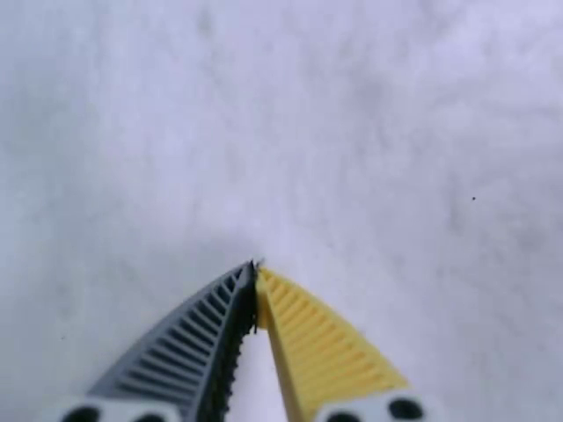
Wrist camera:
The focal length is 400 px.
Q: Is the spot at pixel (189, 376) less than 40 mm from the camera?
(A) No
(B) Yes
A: (A)
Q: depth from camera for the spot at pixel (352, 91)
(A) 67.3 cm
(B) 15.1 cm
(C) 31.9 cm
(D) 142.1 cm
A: (B)
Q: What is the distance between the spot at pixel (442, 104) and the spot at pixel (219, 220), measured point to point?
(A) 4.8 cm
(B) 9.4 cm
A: (B)
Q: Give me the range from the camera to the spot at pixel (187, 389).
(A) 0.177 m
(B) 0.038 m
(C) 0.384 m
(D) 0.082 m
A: (D)
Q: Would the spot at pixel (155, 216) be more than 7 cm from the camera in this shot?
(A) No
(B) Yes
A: (B)
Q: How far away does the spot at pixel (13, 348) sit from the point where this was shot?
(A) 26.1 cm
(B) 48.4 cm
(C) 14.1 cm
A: (C)
